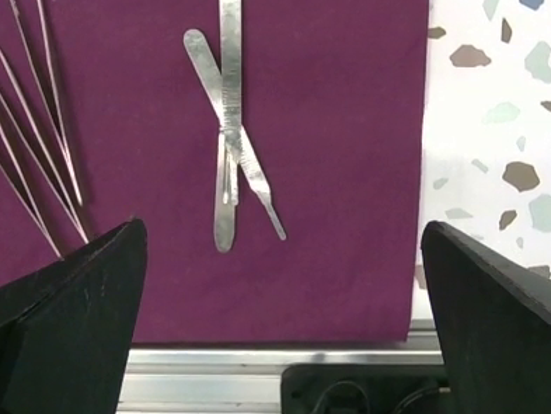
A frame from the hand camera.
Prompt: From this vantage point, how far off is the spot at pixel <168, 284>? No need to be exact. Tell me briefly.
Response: Maybe 33 centimeters.

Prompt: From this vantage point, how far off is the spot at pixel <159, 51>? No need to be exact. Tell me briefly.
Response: Maybe 28 centimeters.

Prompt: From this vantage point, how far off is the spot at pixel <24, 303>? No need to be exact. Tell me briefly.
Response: Maybe 9 centimeters.

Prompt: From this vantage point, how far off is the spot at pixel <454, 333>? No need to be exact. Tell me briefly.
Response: Maybe 12 centimeters.

